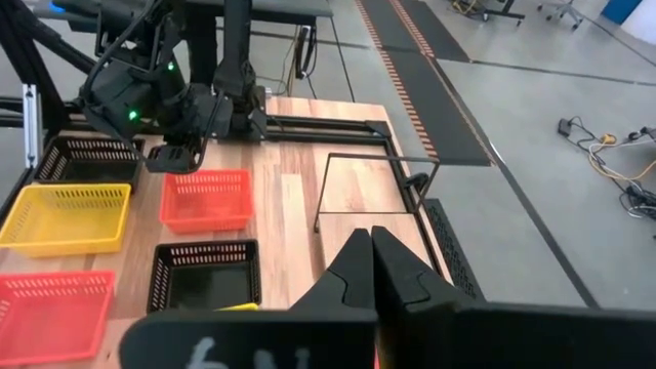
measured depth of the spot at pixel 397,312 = 0.07 m
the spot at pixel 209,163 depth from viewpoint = 0.72 m
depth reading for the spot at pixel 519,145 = 2.65 m
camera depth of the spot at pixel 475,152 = 2.47 m
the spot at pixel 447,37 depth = 3.92 m
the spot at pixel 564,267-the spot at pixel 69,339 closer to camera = the spot at pixel 69,339
